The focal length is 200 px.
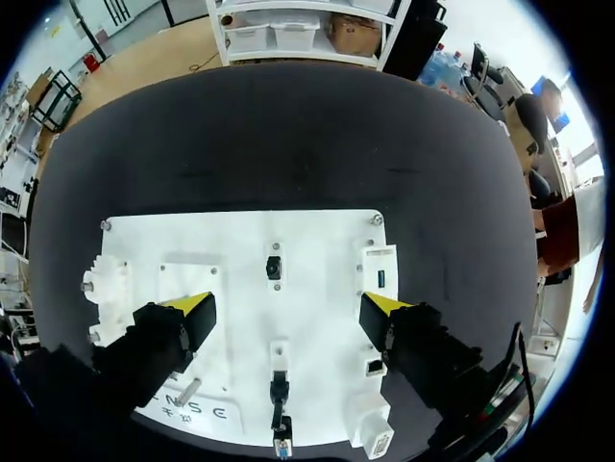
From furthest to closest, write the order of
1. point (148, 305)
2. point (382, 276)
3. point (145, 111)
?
1. point (145, 111)
2. point (382, 276)
3. point (148, 305)

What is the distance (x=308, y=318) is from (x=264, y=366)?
5.8 cm

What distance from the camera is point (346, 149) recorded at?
0.624ft

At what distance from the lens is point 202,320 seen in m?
0.08

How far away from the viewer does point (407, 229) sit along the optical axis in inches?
6.95

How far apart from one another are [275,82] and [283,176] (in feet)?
0.45

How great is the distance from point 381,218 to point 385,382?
165 millimetres

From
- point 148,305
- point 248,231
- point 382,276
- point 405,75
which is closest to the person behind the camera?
point 148,305

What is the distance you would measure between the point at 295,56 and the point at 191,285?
137.4cm

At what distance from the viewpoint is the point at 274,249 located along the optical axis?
0.16 metres

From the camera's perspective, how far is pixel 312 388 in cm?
13.6

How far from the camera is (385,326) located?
7.5cm

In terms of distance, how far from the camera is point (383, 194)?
0.18 meters

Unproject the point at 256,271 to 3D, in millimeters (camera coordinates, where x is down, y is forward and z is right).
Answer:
(37, 156, -32)

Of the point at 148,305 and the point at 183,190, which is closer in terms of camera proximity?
the point at 148,305

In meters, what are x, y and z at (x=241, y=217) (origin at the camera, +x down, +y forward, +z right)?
(-0.007, 0.164, -0.045)

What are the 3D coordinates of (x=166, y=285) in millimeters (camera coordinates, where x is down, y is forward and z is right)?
(52, 144, -111)

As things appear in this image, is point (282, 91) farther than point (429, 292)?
Yes

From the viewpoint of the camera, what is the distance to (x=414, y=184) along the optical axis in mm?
187

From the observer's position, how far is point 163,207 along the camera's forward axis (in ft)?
0.55

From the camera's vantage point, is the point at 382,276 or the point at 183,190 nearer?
the point at 382,276

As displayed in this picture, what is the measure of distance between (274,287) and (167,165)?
165 millimetres
